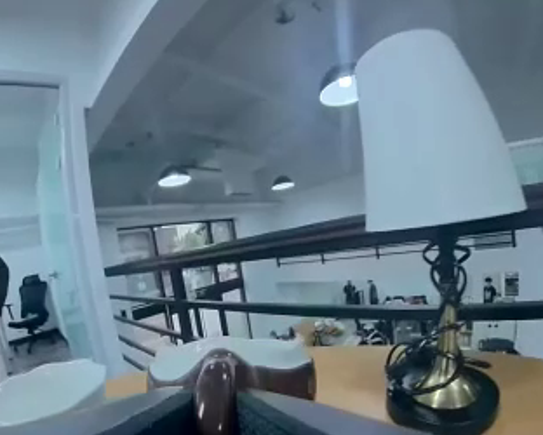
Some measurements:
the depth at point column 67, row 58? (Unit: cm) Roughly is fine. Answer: 146 centimeters
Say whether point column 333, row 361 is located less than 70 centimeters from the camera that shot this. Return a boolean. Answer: true
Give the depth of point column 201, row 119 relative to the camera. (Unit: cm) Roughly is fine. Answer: 420 centimeters
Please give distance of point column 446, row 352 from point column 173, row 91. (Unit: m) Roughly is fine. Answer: 3.93 meters
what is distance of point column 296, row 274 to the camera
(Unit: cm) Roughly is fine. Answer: 636 centimeters
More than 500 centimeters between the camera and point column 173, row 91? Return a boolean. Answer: false
